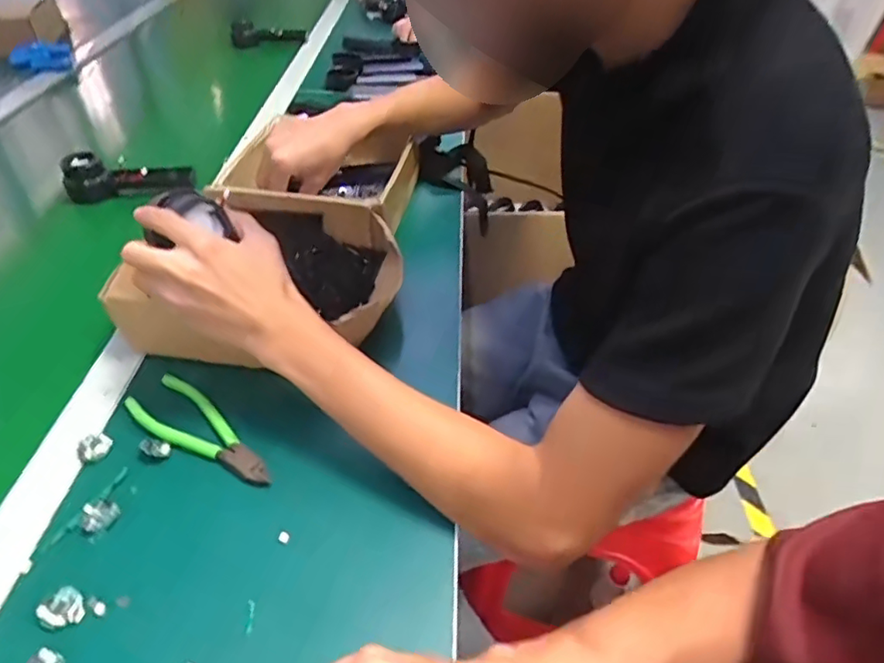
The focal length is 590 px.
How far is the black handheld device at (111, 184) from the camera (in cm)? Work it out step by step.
Edge pixels: (62, 177), (195, 177)
Physical size parallel to the image plane ≈ 17.6 cm
Size in the image = 195 − 62 = 133 px
Distance from the camera = focal length × physical size / size in the image = 590 × 17.6 / 133 = 78.1 cm
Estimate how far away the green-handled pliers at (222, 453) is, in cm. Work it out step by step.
Edge pixels: (124, 400), (271, 481)
Physical size parallel to the image plane ≈ 13.8 cm
Size in the image = √((271 − 124)² + (481 − 400)²) = 168 px
Distance from the camera = focal length × physical size / size in the image = 590 × 13.8 / 168 = 48.5 cm
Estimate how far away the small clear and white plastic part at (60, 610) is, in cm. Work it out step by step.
Edge pixels: (35, 611), (86, 611)
Physical size parallel to the image plane ≈ 3.4 cm
Size in the image = 86 − 35 = 51 px
Distance from the camera = focal length × physical size / size in the image = 590 × 3.4 / 51 = 39.3 cm
